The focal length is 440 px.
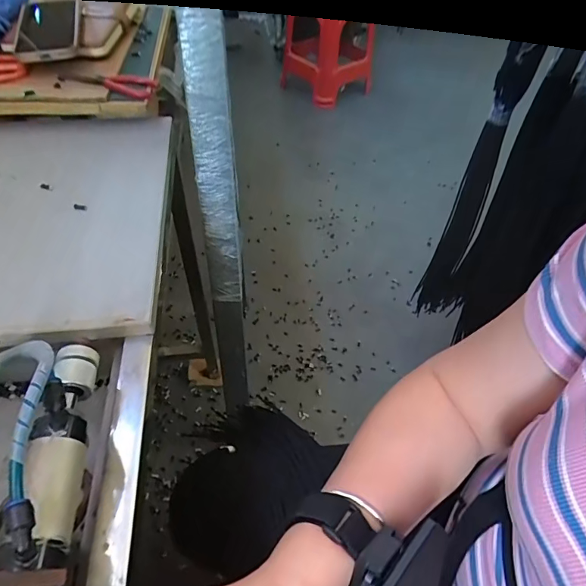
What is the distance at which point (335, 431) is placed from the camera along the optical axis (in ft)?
3.446

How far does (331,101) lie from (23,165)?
5.787 feet

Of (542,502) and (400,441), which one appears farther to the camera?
(400,441)

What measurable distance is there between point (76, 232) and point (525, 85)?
68.1cm

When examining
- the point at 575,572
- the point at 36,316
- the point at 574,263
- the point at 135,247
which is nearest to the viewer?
the point at 575,572

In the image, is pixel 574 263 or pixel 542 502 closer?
pixel 542 502

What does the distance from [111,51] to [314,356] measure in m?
0.824

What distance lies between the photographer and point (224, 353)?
797mm

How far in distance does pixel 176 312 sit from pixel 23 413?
3.520 feet

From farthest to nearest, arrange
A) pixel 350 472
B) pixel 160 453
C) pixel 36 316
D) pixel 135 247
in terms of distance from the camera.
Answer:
pixel 160 453, pixel 135 247, pixel 36 316, pixel 350 472

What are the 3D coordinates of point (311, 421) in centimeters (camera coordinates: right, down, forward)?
(4.5, 31.1, 106.5)

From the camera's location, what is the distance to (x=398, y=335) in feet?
3.926

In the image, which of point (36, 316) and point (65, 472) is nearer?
point (65, 472)

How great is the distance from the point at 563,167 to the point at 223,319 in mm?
566

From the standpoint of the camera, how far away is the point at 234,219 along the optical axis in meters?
0.629

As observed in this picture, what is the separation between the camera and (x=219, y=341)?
2.580 ft

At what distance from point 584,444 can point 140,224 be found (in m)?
0.413

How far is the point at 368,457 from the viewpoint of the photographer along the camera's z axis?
0.298 meters

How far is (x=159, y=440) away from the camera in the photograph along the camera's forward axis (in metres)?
1.019

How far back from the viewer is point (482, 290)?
0.857 meters

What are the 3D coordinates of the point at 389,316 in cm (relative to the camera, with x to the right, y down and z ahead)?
(28.2, 6.7, 128.5)

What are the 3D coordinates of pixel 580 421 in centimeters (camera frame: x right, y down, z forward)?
(14.1, 6.3, 21.6)

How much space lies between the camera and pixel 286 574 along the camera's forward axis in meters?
0.227
